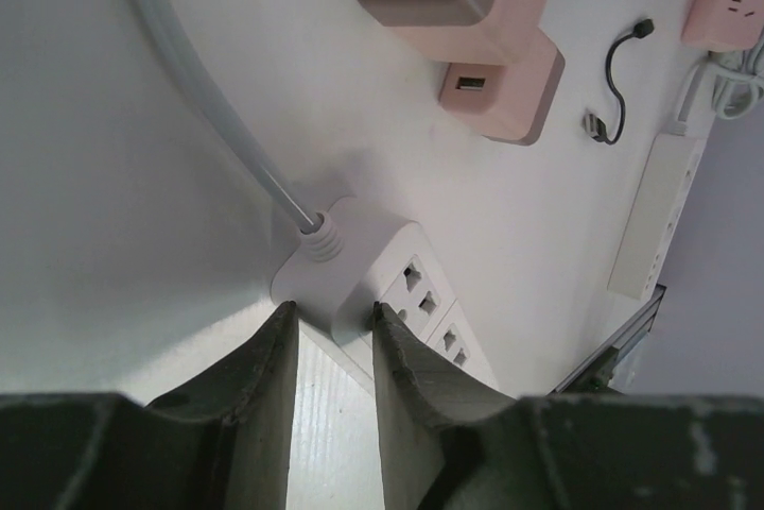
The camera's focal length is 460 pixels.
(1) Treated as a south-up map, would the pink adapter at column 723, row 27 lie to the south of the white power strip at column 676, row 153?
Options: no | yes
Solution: yes
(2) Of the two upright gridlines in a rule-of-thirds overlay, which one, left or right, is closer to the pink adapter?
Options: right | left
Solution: right
